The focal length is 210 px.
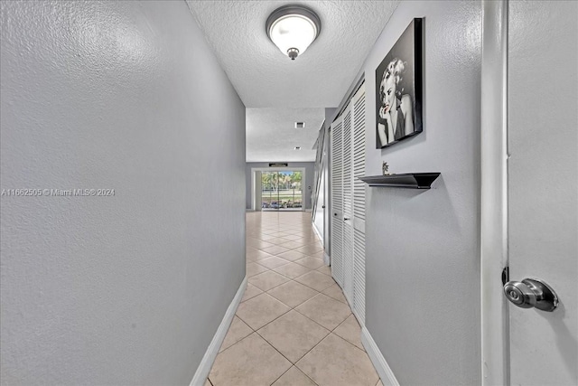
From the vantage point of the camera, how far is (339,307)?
2109 mm

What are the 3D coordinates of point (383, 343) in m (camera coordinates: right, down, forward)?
(0.59, 0.94, 1.33)

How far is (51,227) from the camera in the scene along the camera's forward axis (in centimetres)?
48

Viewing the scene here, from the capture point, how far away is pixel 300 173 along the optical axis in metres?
10.4

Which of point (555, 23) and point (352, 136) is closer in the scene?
point (555, 23)

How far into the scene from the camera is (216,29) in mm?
1266

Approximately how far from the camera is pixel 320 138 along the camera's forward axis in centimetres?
461

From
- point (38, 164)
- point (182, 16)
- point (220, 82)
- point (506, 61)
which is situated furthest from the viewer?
point (220, 82)

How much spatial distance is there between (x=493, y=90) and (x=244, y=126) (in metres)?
2.21

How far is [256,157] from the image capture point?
8711 millimetres

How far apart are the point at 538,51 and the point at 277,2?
1.10m

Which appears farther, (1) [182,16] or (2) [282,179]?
(2) [282,179]

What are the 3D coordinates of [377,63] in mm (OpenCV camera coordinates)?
(565, -829, 1360)

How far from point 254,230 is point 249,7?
209 inches

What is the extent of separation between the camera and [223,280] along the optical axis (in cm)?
173

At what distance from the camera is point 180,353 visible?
1.04 metres

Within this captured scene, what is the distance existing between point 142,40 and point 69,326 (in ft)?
2.97

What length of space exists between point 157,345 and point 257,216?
7857mm

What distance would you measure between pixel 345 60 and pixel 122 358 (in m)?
2.04

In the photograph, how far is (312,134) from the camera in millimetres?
4980

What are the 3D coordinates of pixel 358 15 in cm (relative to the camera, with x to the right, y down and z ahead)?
(39, -99, 118)

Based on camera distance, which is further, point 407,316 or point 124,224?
point 407,316

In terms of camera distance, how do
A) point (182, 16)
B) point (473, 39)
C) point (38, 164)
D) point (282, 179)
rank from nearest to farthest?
point (38, 164), point (473, 39), point (182, 16), point (282, 179)
